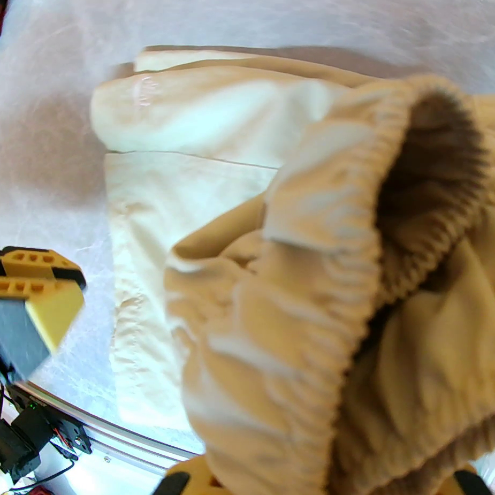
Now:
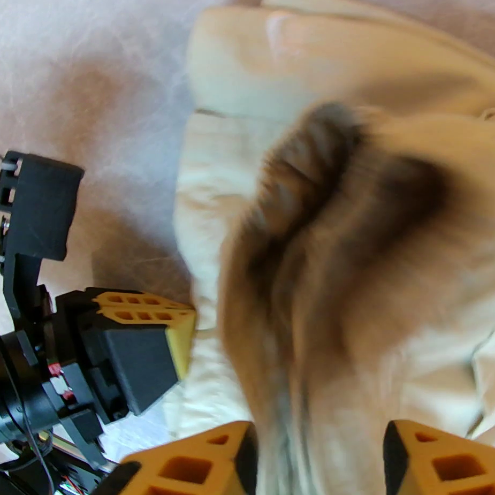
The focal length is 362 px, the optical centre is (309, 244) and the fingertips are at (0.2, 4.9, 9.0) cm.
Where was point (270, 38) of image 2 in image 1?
[135, 98]
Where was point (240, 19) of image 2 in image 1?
[115, 88]
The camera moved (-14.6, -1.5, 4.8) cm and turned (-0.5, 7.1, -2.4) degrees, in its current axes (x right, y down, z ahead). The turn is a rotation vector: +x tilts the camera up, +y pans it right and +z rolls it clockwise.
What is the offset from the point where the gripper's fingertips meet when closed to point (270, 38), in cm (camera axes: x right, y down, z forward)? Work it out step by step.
Match in image 1: (135, 98)
Lens distortion: too large to triangulate
Estimated depth ≈ 15.2 cm
Right of the camera ≈ -1.9 cm
Down from the camera ≈ -10.0 cm
From the fingertips = (right, down, depth) - fingertips = (-1.9, -10.0, 15.2) - (0.2, 4.9, 9.0) = (-2.1, -14.9, 6.2) cm
Between the fingers? no
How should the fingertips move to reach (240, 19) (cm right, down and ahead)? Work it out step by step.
Match in image 1: (115, 88)
Lens distortion: too large to triangulate
Estimated depth ≈ 15.0 cm
Right of the camera ≈ -3.5 cm
Down from the camera ≈ -11.2 cm
From the fingertips = (right, down, depth) - fingertips = (-3.5, -11.2, 15.0) - (0.2, 4.9, 9.0) = (-3.7, -16.1, 6.0) cm
Between the fingers? no
